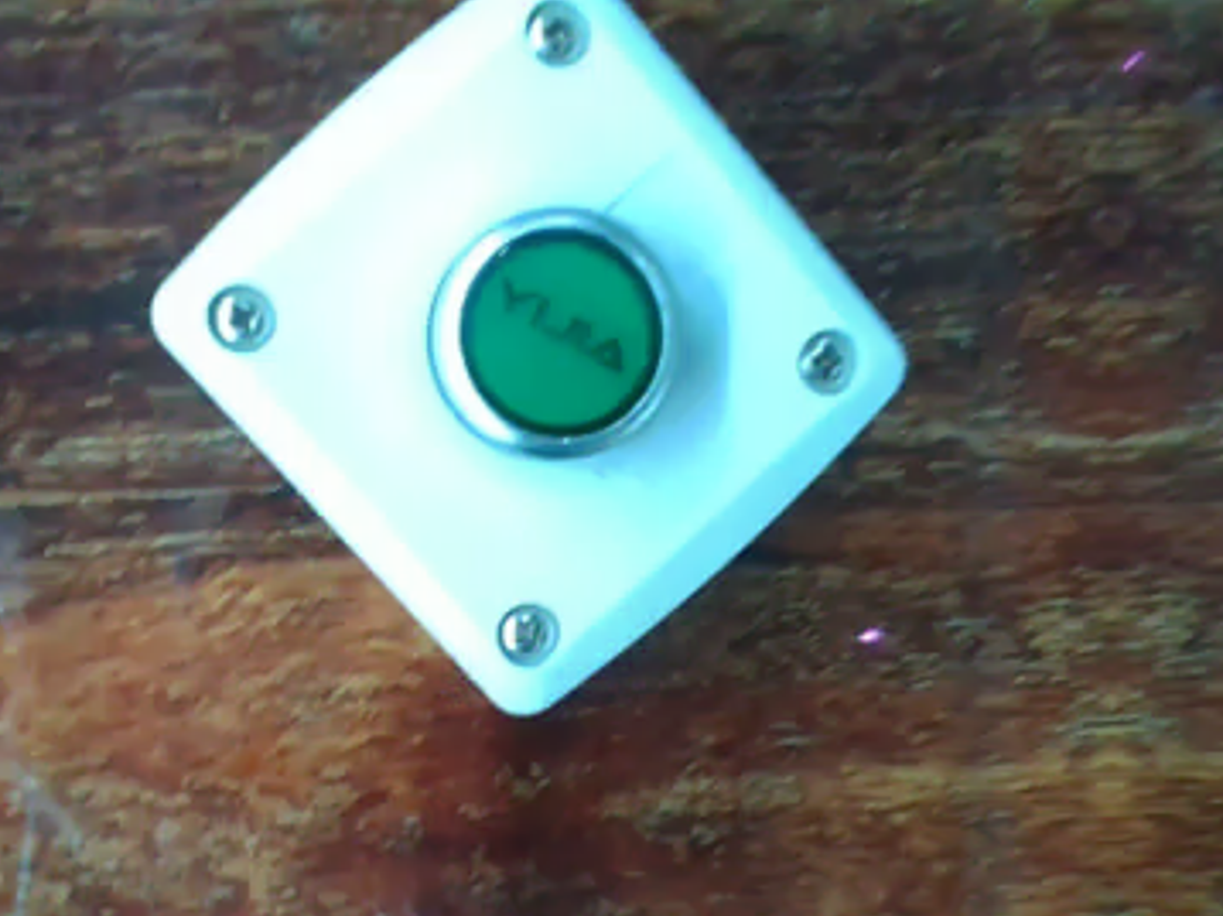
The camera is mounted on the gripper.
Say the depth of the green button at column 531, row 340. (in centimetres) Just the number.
18
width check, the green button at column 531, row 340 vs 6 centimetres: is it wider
no
